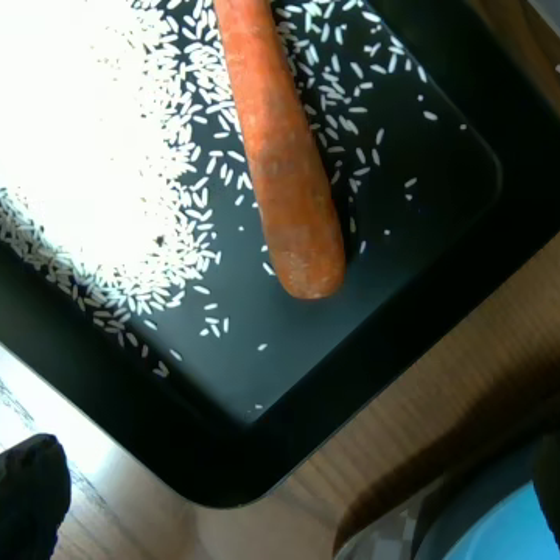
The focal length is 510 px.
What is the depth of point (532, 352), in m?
0.225
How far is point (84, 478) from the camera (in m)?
0.228
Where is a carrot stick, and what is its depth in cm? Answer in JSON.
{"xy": [299, 217], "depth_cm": 18.1}
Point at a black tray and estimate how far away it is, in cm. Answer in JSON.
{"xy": [220, 453], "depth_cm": 21.7}
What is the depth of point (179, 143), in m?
0.196
